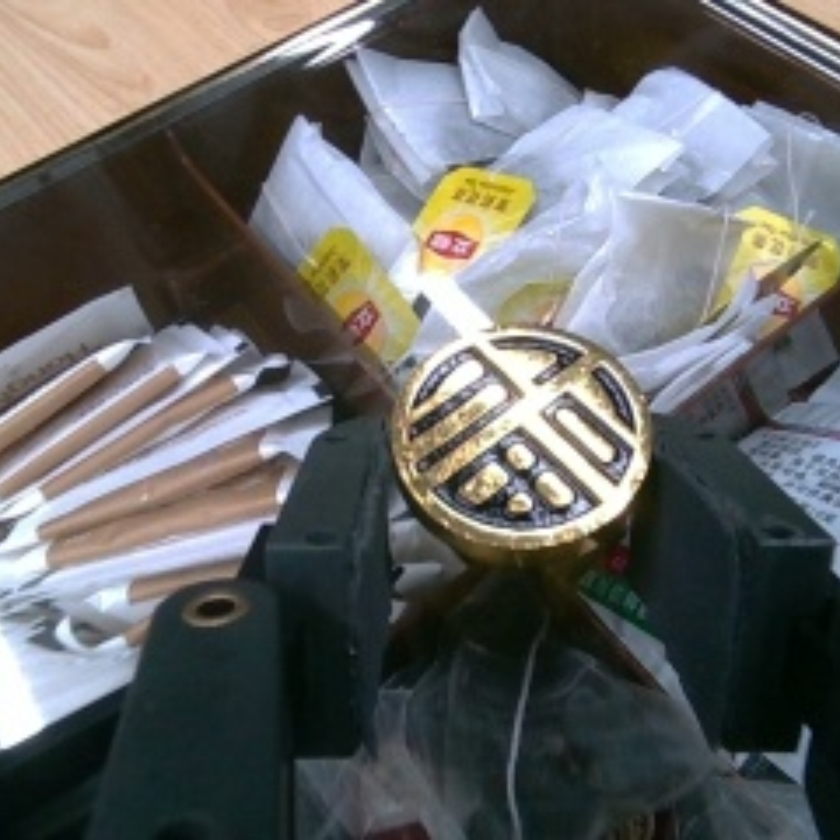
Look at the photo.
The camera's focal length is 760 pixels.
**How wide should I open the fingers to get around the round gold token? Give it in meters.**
Approx. 0.030 metres.

